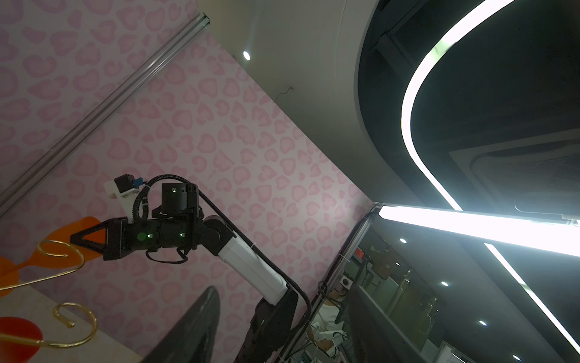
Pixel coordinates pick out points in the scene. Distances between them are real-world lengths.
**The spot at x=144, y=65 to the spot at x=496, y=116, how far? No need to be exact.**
231 cm

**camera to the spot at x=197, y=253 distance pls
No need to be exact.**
76 cm

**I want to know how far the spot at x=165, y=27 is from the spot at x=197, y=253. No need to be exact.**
73 cm

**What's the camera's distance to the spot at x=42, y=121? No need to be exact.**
54 cm

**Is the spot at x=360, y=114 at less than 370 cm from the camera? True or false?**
True

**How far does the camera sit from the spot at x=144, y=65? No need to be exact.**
69 cm

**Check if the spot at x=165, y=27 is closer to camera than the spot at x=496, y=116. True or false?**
True

